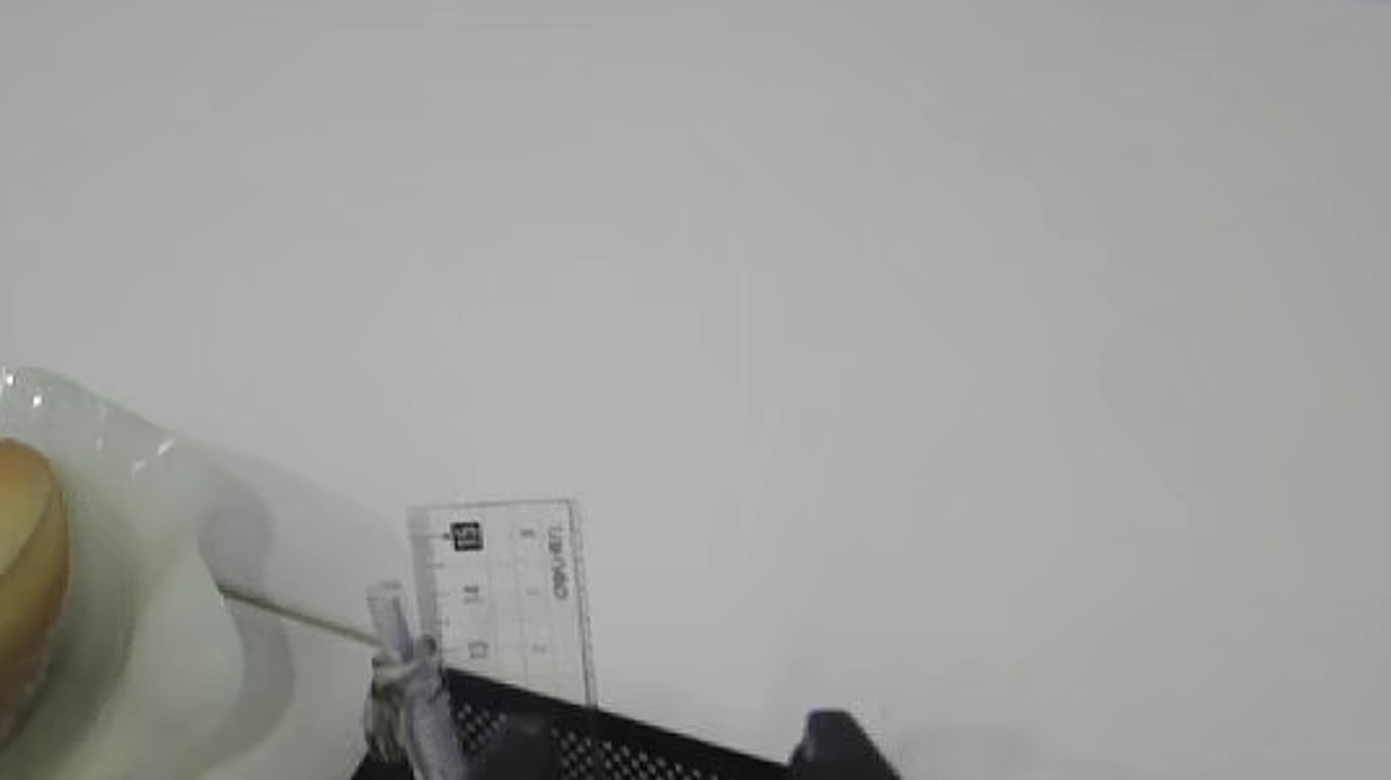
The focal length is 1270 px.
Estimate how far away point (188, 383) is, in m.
0.443
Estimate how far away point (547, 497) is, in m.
0.404
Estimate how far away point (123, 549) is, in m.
0.338
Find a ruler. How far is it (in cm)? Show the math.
Location: (500, 565)
Edges: (492, 503), (509, 682)
Apparent span = √((509 - 492)² + (682 - 503)²) = 180 px
Physical span ≈ 3.0 cm
Depth = focal length × physical span / apparent span = 1270 × 3.0 / 180 = 21.2 cm
